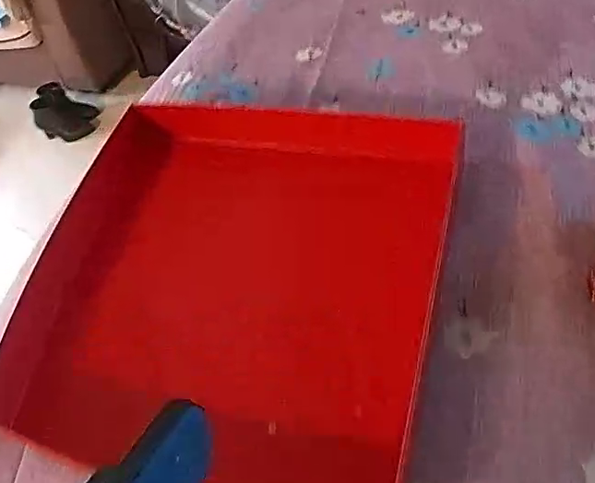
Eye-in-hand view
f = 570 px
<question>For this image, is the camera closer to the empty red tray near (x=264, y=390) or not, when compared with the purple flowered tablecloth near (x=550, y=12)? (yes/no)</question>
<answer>Yes.</answer>
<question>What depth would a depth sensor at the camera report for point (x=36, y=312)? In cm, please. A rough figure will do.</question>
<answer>That's 32 centimeters.</answer>
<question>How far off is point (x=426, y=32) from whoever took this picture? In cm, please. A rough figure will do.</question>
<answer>About 43 centimeters.</answer>
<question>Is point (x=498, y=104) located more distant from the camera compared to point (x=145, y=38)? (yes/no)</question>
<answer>No.</answer>
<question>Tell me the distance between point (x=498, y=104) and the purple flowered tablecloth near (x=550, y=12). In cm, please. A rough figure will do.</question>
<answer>Around 13 centimeters, point to point.</answer>
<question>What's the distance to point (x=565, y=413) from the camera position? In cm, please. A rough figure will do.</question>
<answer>23 centimeters or so.</answer>
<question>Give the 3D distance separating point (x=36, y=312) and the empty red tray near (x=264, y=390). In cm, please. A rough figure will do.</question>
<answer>Around 15 centimeters.</answer>
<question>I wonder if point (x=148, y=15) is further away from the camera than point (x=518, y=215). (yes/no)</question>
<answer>Yes.</answer>
